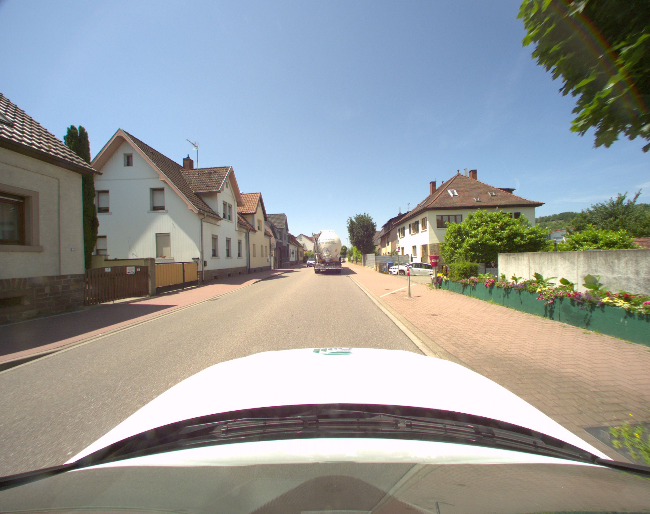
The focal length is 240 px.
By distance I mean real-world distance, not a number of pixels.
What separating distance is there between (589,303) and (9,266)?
42.6ft

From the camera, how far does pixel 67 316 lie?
7108 millimetres

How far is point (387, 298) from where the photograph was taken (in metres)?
8.46

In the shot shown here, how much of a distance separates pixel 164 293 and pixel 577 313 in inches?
581

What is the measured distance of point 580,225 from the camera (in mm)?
33827

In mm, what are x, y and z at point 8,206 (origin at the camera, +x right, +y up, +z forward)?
(-9049, 1368, 6857)

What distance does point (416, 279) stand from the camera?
47.4ft

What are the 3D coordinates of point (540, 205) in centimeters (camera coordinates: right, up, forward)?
(2074, 482, 2397)

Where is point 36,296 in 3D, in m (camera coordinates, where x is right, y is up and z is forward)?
(-8.32, -1.14, 6.90)

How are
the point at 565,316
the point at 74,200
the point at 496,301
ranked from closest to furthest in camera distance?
the point at 565,316 → the point at 496,301 → the point at 74,200

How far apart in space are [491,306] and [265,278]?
51.2 feet

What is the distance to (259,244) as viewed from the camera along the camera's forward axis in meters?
28.3

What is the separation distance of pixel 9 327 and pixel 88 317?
138 cm

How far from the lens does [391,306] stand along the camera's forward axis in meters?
7.23

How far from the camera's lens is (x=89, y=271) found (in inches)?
333

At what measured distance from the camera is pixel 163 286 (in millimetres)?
12221

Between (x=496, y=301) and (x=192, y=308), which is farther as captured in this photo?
(x=192, y=308)

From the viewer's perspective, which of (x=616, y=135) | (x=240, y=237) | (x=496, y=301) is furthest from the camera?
(x=240, y=237)

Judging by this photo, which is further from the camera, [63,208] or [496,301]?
[63,208]

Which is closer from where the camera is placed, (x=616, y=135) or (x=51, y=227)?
(x=616, y=135)

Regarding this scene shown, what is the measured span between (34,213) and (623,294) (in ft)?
52.0

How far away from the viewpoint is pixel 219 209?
1840 cm

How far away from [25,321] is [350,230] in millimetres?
30939
